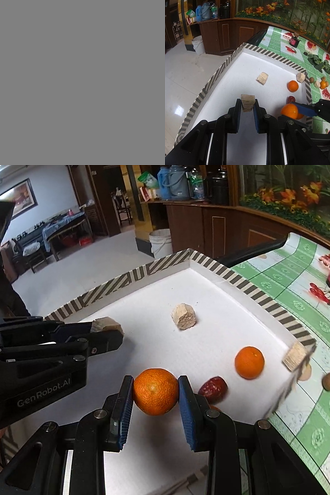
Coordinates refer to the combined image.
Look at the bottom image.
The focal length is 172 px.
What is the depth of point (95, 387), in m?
0.164
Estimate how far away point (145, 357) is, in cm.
17.9
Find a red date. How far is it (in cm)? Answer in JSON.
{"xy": [213, 388], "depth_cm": 13.4}
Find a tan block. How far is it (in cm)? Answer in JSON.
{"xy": [183, 316], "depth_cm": 17.8}
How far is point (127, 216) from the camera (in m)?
3.387
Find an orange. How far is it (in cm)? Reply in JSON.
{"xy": [156, 391], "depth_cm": 10.2}
